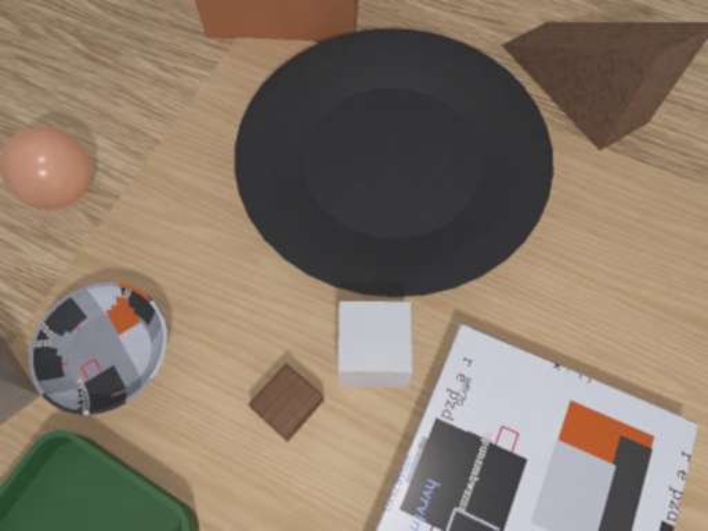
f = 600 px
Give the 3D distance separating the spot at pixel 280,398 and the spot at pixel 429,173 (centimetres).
19.3cm.
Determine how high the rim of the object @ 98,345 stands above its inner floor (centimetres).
1.8cm.
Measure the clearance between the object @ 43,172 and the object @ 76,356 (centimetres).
6.7cm.
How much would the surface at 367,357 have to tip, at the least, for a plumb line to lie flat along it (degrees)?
90°.
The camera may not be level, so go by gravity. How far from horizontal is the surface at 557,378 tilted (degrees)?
0°.
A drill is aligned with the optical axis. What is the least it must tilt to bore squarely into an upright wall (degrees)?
66°.
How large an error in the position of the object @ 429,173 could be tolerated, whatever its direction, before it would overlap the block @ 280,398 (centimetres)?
5.7cm.
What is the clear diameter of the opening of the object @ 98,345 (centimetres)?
7.8cm.
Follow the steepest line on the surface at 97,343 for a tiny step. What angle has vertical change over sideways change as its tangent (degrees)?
0°.
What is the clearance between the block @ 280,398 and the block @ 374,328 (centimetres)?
1.3cm.
